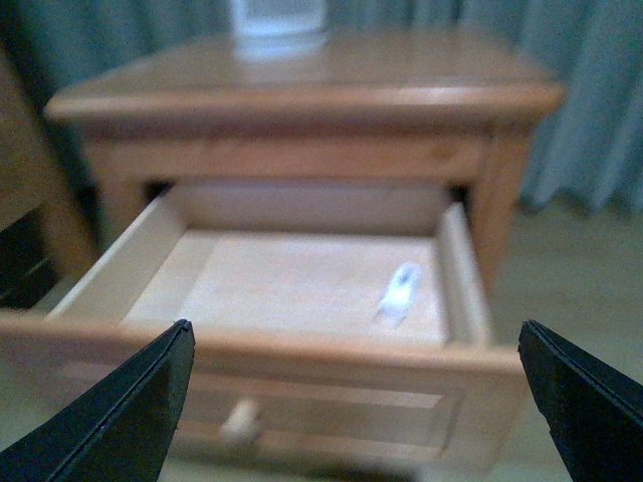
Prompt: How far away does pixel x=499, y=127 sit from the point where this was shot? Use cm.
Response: Looking through the camera, pixel x=499, y=127 is about 38.7 centimeters away.

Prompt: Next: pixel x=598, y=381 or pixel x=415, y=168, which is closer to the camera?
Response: When pixel x=598, y=381 and pixel x=415, y=168 are compared by distance to the camera, the closer is pixel x=598, y=381.

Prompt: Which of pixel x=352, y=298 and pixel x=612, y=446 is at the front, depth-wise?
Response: In this photo, of pixel x=352, y=298 and pixel x=612, y=446, the one closer to the camera is pixel x=612, y=446.

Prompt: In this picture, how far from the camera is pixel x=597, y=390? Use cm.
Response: Pixel x=597, y=390 has a depth from the camera of 7.6 centimeters.

